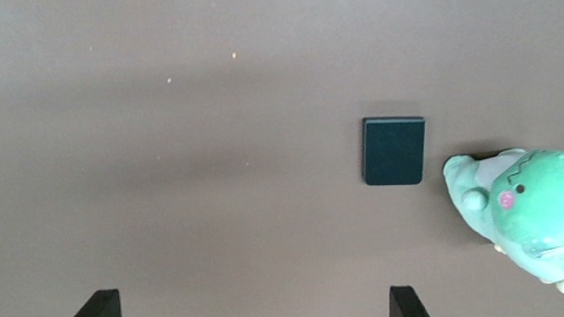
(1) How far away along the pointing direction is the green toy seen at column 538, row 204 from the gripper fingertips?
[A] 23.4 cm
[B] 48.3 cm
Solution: A
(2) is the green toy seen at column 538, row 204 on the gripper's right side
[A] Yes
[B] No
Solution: A
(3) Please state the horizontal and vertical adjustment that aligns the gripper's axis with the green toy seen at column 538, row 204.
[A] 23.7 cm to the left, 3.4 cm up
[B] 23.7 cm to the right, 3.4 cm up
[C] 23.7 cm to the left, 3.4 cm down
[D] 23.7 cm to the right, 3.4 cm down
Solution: D
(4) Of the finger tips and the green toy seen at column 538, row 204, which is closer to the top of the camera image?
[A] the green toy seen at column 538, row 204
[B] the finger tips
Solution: A
